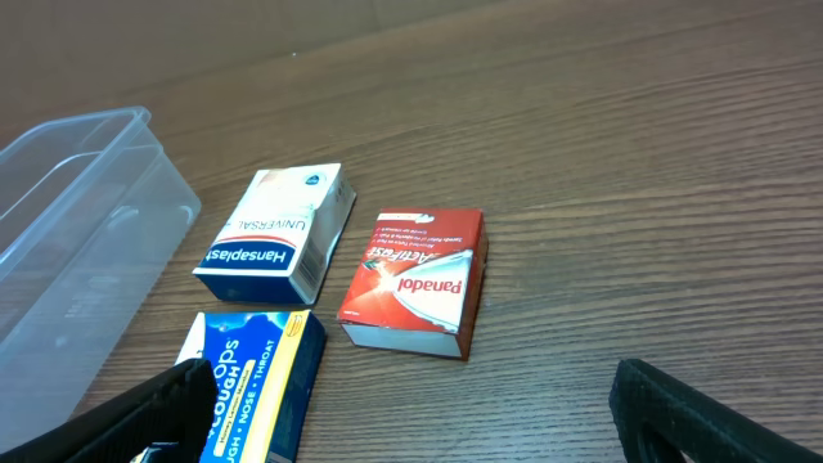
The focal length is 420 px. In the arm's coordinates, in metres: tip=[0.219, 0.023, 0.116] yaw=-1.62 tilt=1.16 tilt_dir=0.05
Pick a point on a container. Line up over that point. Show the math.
Container: at (100, 203)
Going straight down, the gripper lands: below the picture
Offset right in the picture ≈ -0.237 m
Offset up in the picture ≈ 0.170 m
Picture right, in the arm's axes = (cos(yaw), sin(yaw)) = (cos(-1.62), sin(-1.62)) = (-0.049, -0.999)
Picture up, in the arm's axes = (-sin(yaw), cos(yaw)) = (0.999, -0.049)
Move = offset right × picture right + offset up × picture up = -0.237 × (-0.049, -0.999) + 0.170 × (0.999, -0.049) = (0.181, 0.228) m
New position = tip + move = (0.219, 0.023) + (0.181, 0.228) = (0.400, 0.251) m
Length of the move = √(0.181² + 0.228²) = 0.291 m
Lined up before moving (within 0.02 m)? 0.291 ≥ 0.02, so no
